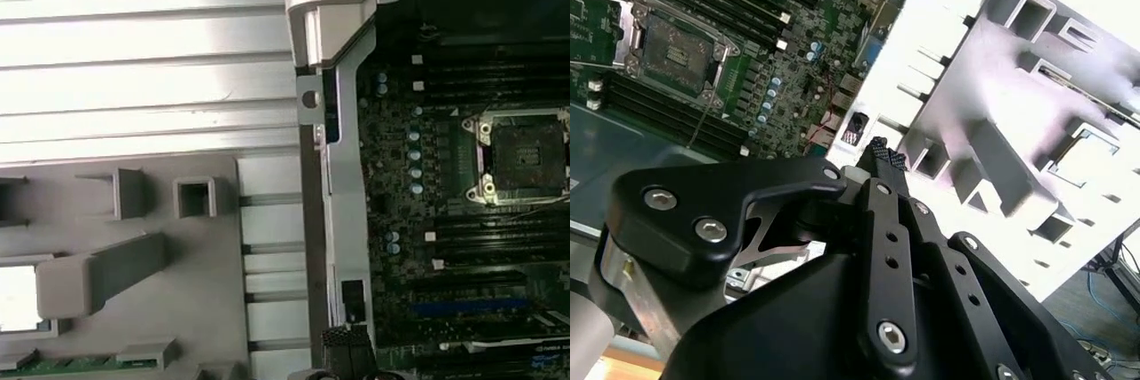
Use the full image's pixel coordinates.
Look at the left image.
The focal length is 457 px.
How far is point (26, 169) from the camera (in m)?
0.369
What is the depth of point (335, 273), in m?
0.207
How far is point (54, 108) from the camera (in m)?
0.376
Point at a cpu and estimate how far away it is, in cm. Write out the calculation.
Position in the image: (11, 299)
Edge pixels: (11, 267), (15, 331)
Apparent size = √((15 − 11)² + (331 − 267)²) = 64 px
True size ≈ 5.0 cm
Depth = focal length × true size / apparent size = 457 × 5.0 / 64 = 35.7 cm
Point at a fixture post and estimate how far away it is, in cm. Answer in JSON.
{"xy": [105, 273], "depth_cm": 25.1}
